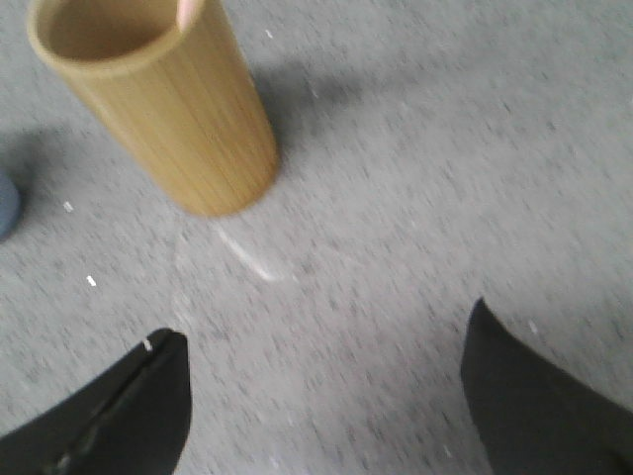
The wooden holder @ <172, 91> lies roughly 14.0 cm from the fingertips.
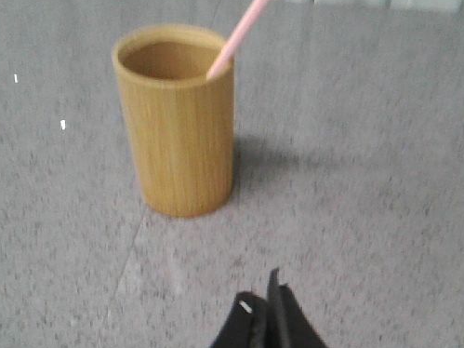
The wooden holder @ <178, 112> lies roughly 20.9 cm from the fingertips.
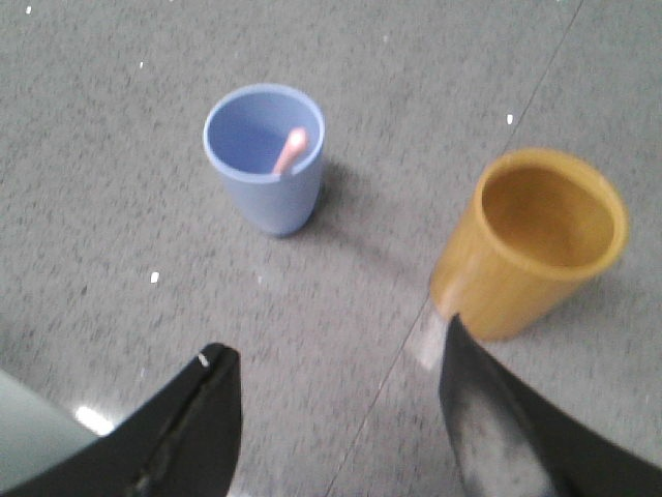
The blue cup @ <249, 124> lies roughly 27.8 cm from the fingertips.
